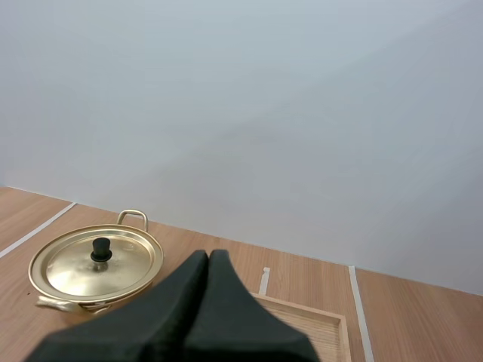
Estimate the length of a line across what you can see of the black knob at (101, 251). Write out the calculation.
Physical span ≈ 3.5 cm
Opposite edges: (101, 237), (101, 262)
Span in pixels = 262 − 237 = 25 px
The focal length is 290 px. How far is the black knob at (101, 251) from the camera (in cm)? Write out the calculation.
Depth = focal length × physical span / span in pixels = 290 × 3.5 / 25 = 40.6 cm
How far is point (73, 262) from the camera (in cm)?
39.8
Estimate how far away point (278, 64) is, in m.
0.446
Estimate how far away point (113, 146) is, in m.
0.570
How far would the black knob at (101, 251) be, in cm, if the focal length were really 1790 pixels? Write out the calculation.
Depth = focal length × physical span / span in pixels = 1790 × 3.5 / 25 = 250.6 cm
